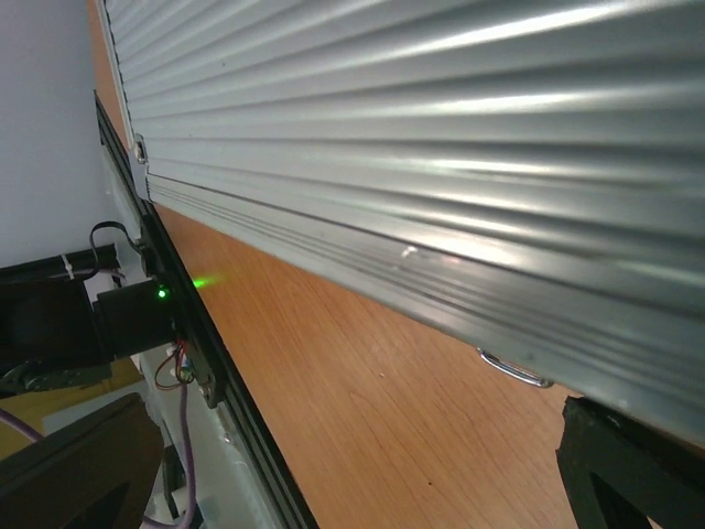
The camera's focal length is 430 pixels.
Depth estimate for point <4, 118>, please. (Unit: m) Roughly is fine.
0.49 m
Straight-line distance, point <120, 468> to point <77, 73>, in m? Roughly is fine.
0.56 m
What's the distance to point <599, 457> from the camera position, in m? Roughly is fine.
0.08 m
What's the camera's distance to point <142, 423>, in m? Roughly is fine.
0.09 m
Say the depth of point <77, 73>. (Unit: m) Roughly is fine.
0.49 m
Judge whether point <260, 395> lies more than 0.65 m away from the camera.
nope
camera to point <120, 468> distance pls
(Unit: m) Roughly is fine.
0.08 m
